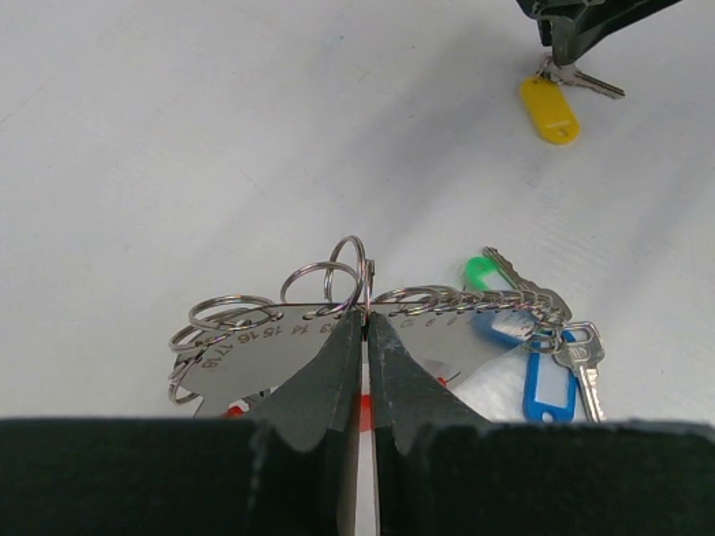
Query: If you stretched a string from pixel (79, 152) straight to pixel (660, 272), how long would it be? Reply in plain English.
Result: Roughly 330 mm.
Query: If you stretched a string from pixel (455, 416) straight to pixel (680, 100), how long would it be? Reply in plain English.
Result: Roughly 293 mm.
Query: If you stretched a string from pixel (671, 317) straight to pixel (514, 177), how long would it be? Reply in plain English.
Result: Roughly 103 mm.
